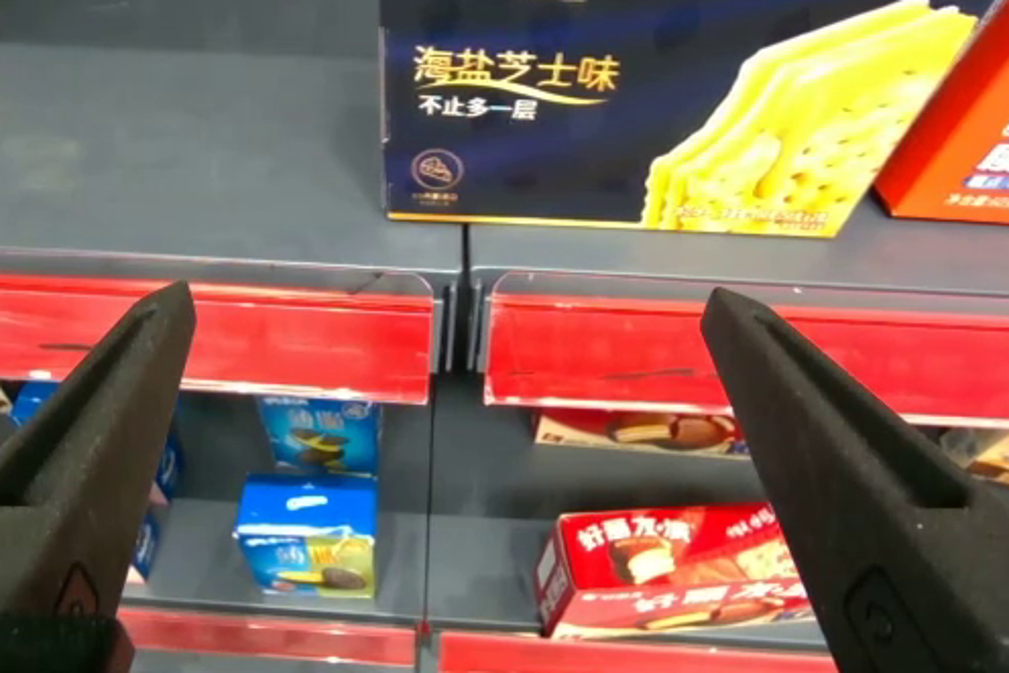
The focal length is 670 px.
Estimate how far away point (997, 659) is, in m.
0.063
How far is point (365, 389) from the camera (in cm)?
24.1
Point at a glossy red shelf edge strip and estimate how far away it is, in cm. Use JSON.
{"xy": [479, 653], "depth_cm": 54.8}
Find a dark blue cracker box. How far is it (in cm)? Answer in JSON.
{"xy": [308, 517], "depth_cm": 48.2}
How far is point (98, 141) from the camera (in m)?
0.274
